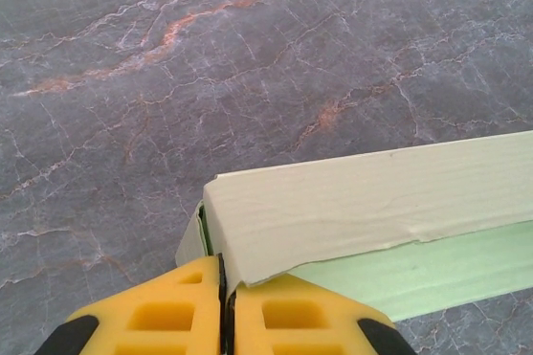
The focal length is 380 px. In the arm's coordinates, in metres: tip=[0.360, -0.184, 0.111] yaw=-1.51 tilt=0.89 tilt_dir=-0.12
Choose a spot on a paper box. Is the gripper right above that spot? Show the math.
Paper box: pixel (370, 205)
Going straight down, the gripper lands at: (186, 292)
Offset right in the image ≈ 0.035 m
Offset up in the image ≈ 0.017 m
Image right, in the arm's axes = (cos(yaw), sin(yaw)) = (cos(-1.51), sin(-1.51)) = (0.061, -0.998)
Image up, in the arm's axes = (-sin(yaw), cos(yaw)) = (0.998, 0.061)
Move = offset right × image right + offset up × image up = 0.035 × (0.061, -0.998) + 0.017 × (0.998, 0.061) = (0.019, -0.034) m
Target = tip + move = (0.360, -0.184) + (0.019, -0.034) = (0.379, -0.218) m
Length of the move = √(0.019² + (-0.034)²) = 0.039 m
Lined up (within 0.02 m)? 0.039 ≥ 0.02, so no
